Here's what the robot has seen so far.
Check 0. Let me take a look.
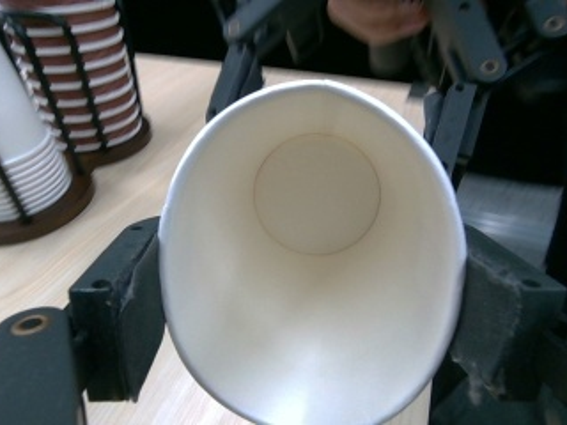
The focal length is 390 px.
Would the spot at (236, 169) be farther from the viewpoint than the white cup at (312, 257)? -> no
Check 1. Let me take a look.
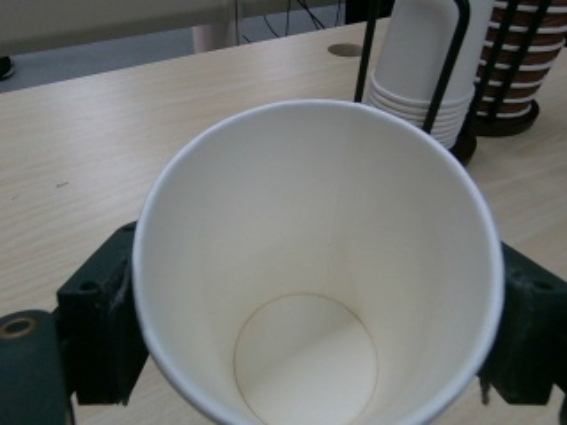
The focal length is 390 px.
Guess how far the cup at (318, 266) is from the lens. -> The depth is 14.1 centimeters.
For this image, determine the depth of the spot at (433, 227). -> About 8.8 centimeters.
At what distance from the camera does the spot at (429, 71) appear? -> The camera is 25.9 centimeters from the spot at (429, 71).
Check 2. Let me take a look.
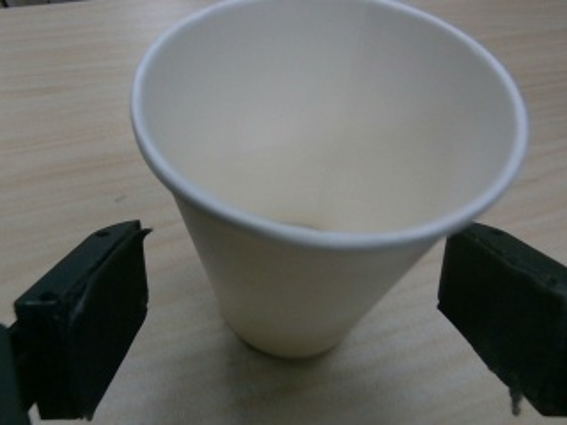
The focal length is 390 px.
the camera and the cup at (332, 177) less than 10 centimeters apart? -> no
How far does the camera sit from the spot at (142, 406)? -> Its depth is about 12.2 centimeters.
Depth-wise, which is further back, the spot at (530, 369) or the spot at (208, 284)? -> Looks like the spot at (208, 284).
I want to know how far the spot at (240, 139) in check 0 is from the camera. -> Somewhere near 9.3 centimeters.
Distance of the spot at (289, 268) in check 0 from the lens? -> Estimated at 13.2 centimeters.
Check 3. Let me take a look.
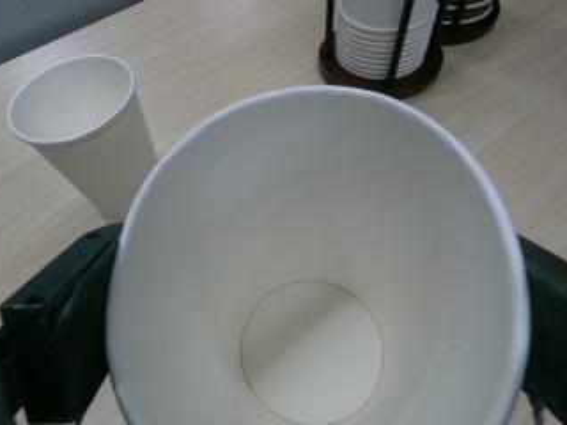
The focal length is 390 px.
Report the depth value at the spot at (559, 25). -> It's roughly 36.1 centimeters from the lens.
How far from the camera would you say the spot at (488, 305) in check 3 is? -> About 7.5 centimeters.
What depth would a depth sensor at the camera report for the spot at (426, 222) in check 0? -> Estimated at 8.9 centimeters.
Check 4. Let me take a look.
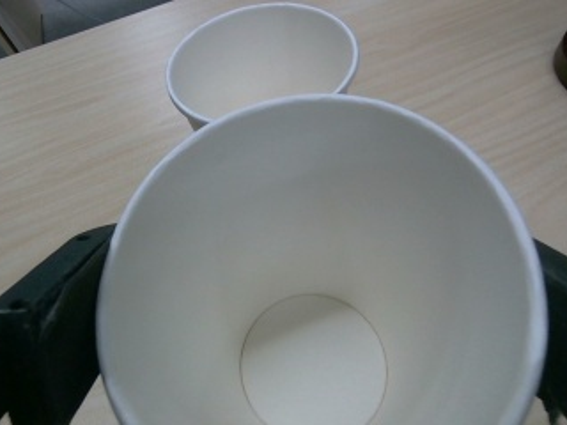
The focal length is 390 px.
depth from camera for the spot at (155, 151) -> It's about 25.4 centimeters away.
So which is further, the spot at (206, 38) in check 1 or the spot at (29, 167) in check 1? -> the spot at (206, 38) in check 1
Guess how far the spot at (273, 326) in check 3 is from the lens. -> About 16.0 centimeters from the camera.
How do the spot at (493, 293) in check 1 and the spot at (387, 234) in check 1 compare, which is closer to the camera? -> That would be the spot at (493, 293) in check 1.
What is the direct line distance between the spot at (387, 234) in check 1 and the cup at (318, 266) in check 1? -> roughly 4.3 centimeters
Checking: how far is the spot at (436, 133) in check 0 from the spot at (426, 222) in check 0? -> Around 5.8 centimeters, point to point.
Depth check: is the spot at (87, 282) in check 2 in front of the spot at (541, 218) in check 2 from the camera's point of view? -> yes
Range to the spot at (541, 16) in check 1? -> Somewhere near 28.4 centimeters.
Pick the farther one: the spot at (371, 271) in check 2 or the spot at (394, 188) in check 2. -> The spot at (394, 188) in check 2, I'd say.
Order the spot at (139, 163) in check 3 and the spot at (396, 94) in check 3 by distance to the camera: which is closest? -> I'd say the spot at (139, 163) in check 3.
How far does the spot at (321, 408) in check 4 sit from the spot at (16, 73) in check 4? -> Around 36.5 centimeters, point to point.
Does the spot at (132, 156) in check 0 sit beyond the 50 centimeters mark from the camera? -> no
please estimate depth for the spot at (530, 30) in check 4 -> Looks like 28.8 centimeters.
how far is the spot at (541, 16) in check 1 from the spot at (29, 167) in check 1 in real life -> 40.8 centimeters
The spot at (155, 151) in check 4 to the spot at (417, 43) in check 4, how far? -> They're about 20.9 centimeters apart.
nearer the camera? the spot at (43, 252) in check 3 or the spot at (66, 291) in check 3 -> The spot at (66, 291) in check 3.
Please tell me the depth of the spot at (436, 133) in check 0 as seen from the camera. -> It's roughly 13.5 centimeters from the lens.
